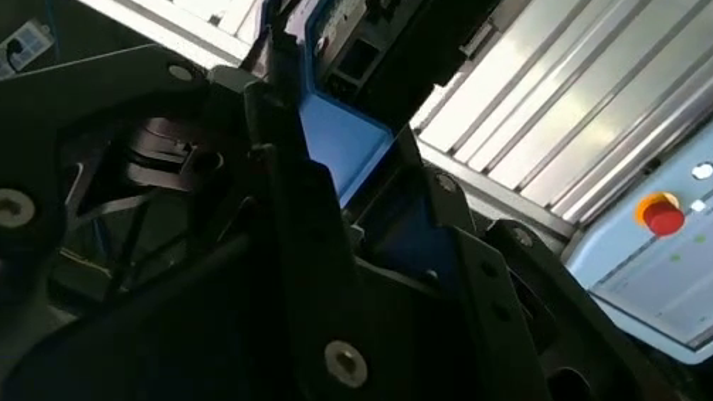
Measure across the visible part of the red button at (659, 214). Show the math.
Real size ≈ 3.0 cm
Endpoints: (650, 205), (676, 231)
Apparent size = sqrt((676 - 650)^2 + (231 - 205)^2) = 37 px
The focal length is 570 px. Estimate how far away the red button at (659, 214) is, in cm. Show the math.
Distance from the camera = focal length * real size / apparent size = 570 * 3.0 / 37 = 46.2 cm
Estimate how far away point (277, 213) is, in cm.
8.1
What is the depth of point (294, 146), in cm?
10.3
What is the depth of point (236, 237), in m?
0.085
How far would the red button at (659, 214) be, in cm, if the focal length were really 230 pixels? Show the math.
Distance from the camera = focal length * real size / apparent size = 230 * 3.0 / 37 = 18.6 cm
